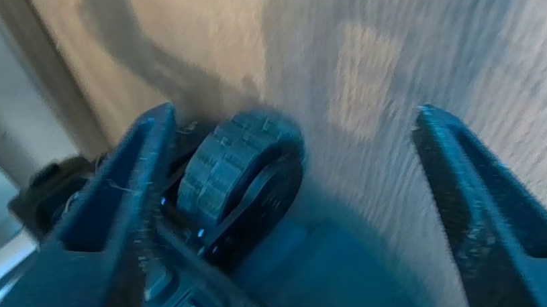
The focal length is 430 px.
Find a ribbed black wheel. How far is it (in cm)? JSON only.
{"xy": [257, 139], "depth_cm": 39.5}
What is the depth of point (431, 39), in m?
0.27
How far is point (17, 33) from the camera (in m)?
0.80
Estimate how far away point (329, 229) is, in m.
0.43
